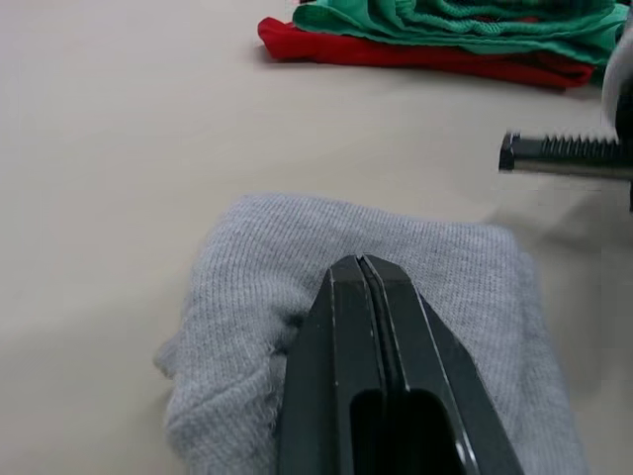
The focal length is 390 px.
distance from camera to the surface at <291, 271> (cm)	9.5
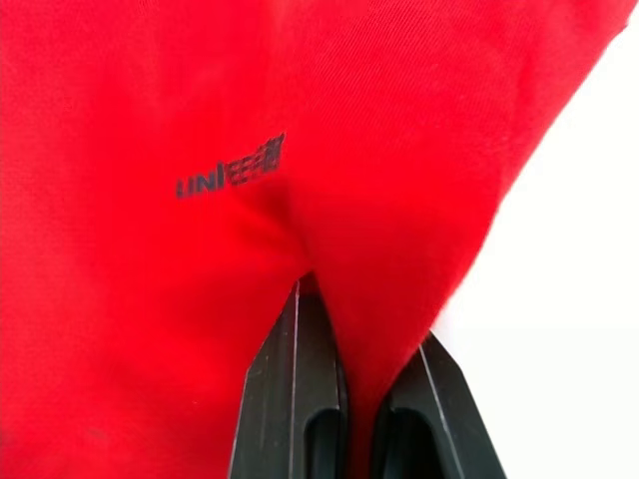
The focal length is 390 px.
distance from camera to the surface at <262, 385> (cm)	6.0
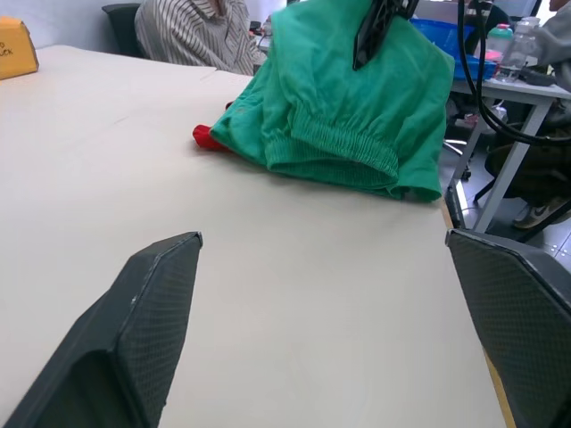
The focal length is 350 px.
distance from camera to the surface at <326, 118> (cm)	32.7
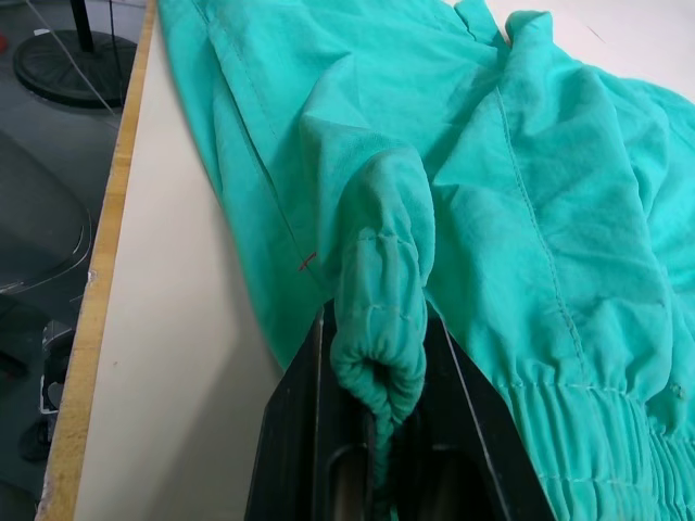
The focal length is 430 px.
distance from camera to the surface at <105, 337> (cm)	11.2
